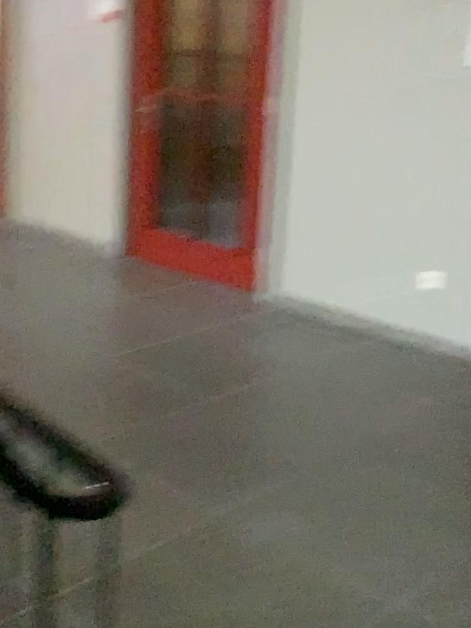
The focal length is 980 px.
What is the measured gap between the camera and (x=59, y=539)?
9.48ft

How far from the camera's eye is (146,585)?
269 cm

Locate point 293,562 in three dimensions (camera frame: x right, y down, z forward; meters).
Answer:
(0.17, 0.71, 2.86)

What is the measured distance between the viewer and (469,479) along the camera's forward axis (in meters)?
3.43

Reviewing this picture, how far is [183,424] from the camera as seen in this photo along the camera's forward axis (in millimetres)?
3719

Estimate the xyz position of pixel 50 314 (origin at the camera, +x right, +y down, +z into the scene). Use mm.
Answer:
(-932, -2, 4917)

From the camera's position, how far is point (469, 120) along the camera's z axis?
461 centimetres

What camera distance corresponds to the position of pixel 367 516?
3140mm

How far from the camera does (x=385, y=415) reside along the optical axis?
3932mm

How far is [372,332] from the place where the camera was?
16.4 ft

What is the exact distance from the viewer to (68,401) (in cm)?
385

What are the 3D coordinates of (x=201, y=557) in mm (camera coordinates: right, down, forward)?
(-96, 697, 2843)
